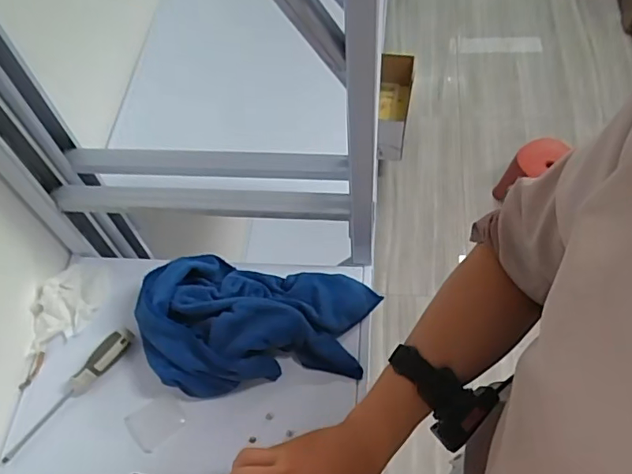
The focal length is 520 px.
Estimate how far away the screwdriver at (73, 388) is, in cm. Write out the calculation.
Edges: (1, 459), (130, 331)
True span across the view ≈ 20.7 cm
Apparent span = sqrt((130 - 1)^2 + (459 - 331)^2) = 182 px
Distance = focal length * true span / apparent span = 520 * 20.7 / 182 = 59.1 cm
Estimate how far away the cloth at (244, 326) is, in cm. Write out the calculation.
Edges: (138, 329), (359, 362)
True span across the view ≈ 25.9 cm
Apparent span = sqrt((359 - 138)^2 + (362 - 329)^2) = 223 px
Distance = focal length * true span / apparent span = 520 * 25.9 / 223 = 60.4 cm
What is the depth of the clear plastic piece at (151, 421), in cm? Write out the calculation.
Edges: (132, 438), (180, 405)
True span across the view ≈ 6.6 cm
Apparent span = sqrt((180 - 132)^2 + (438 - 405)^2) = 58 px
Distance = focal length * true span / apparent span = 520 * 6.6 / 58 = 59.2 cm
